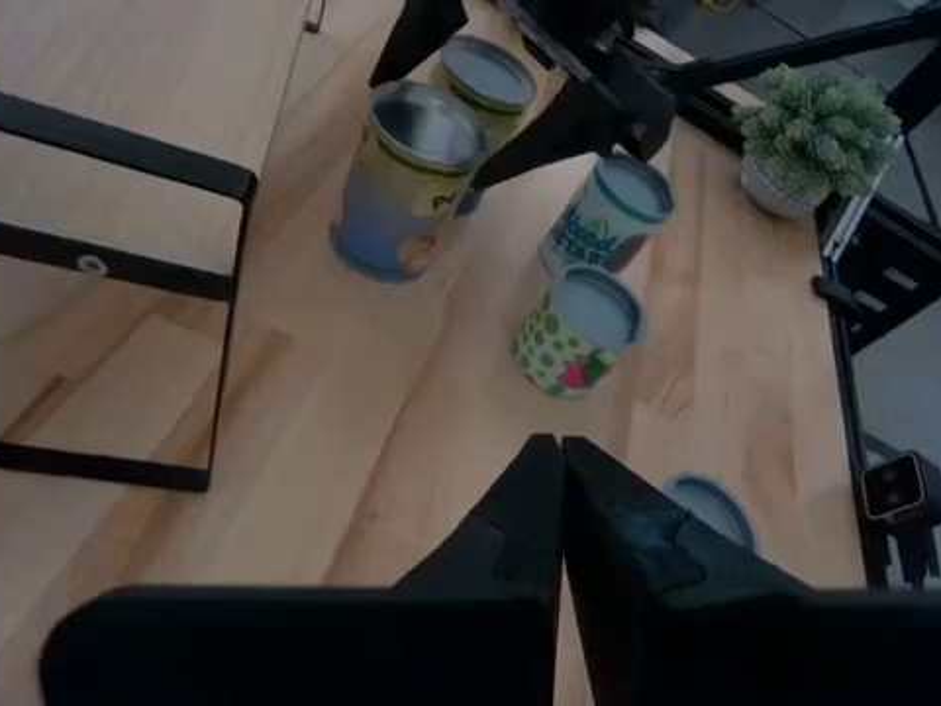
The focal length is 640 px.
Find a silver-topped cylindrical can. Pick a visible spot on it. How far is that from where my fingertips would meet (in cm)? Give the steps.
Where the fingertips would meet: pixel (568, 470), depth ≈ 11.0 cm
Silver-topped cylindrical can: pixel (424, 144), depth ≈ 33.4 cm
Forward = object depth - fingertip depth = 33.4 - 11.0 = 22.4 cm
Right of the fingertips ≈ -5.5 cm
Down from the fingertips ≈ -13.2 cm
Total distance = √(forward² + right² + down²) = √(22.4² + (-5.5)² + (-13.2)²) = 26.6 cm
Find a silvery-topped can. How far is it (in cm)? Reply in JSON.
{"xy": [481, 71], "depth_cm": 39.8}
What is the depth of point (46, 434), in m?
0.27
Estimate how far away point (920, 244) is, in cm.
77.0
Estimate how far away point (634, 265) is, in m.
0.52
